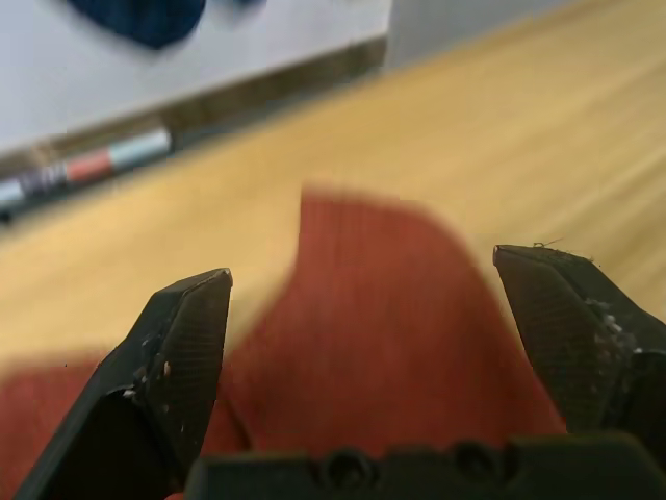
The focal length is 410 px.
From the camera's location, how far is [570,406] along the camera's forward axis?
7.3 centimetres

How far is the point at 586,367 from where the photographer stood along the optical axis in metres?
0.068

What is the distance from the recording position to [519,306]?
3.66 inches

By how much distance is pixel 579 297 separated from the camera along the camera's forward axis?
2.75 inches

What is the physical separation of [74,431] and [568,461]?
64mm

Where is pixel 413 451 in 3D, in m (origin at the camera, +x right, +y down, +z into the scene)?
(0.012, 0.030, 0.060)

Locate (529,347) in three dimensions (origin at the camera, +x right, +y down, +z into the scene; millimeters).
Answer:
(42, 21, 88)

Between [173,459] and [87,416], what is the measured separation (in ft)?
0.059

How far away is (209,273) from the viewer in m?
0.103

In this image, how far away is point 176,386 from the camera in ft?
0.223

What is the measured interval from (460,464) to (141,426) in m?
0.047

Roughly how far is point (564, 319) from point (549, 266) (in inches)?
0.46

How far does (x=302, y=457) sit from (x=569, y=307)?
0.052 m

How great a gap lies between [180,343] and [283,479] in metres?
0.031

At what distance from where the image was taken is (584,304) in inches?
2.70

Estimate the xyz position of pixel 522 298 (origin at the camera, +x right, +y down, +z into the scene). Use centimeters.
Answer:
(4.2, 1.1, 9.2)

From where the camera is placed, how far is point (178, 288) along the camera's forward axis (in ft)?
0.278

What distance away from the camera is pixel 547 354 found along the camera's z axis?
80mm
